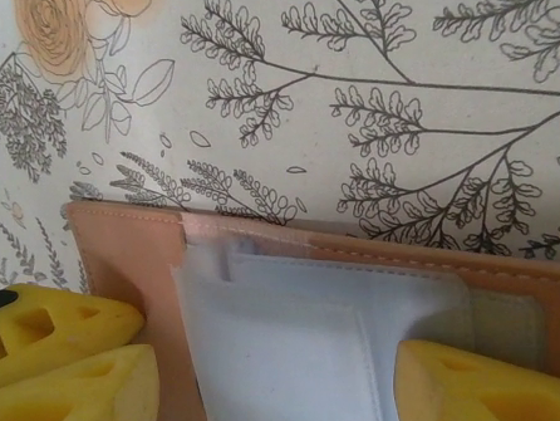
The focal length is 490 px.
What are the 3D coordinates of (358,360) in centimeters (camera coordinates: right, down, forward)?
(1.7, 3.3, 11.2)

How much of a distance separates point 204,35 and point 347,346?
0.078 meters

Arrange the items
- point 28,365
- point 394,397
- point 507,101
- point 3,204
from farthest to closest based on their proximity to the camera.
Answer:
point 3,204, point 28,365, point 394,397, point 507,101

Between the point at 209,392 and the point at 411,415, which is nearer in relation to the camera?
the point at 411,415

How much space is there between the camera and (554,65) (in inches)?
2.85

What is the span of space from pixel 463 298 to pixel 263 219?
0.049 meters

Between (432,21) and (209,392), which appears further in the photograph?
(209,392)

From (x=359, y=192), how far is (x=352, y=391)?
0.157 ft

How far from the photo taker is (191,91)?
0.390 ft

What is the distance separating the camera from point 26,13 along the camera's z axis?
15.1cm

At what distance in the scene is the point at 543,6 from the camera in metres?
0.071

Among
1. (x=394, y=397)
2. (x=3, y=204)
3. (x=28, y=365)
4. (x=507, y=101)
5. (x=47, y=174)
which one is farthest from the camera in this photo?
(x=3, y=204)

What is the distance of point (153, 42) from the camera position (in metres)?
0.121

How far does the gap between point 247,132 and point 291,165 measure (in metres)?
0.014

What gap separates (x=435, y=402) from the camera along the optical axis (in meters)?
0.075

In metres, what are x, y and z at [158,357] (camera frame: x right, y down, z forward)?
(-0.040, 0.049, 0.166)

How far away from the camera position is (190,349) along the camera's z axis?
5.83 inches

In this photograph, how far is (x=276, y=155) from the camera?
11.0cm

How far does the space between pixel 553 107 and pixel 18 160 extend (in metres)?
0.181

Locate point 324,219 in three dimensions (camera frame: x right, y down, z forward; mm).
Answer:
(10, 2, 108)

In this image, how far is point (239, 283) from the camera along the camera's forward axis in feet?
0.417

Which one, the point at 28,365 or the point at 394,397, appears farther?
the point at 28,365
